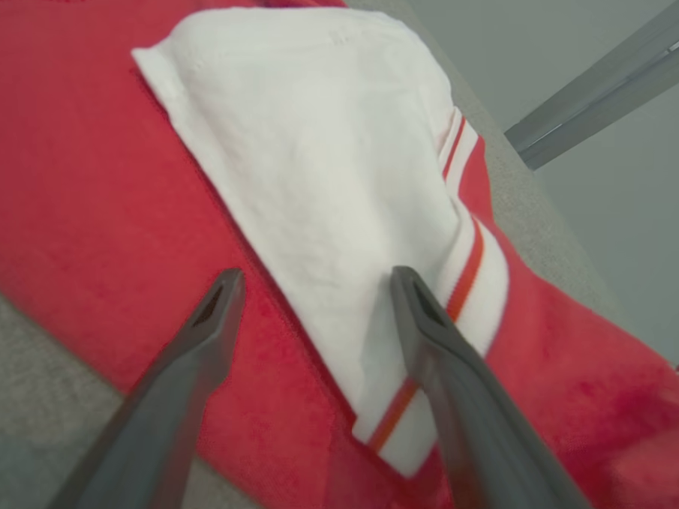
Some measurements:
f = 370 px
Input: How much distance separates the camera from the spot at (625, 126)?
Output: 464 mm.
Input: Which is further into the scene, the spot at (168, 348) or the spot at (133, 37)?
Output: The spot at (133, 37).
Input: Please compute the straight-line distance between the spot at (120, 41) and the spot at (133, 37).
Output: 6 mm.
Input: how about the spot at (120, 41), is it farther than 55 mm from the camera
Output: Yes.
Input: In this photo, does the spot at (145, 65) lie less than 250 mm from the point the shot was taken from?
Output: Yes.
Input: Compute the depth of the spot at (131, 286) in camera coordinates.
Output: 88 mm.
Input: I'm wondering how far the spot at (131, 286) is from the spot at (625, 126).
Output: 567 mm.
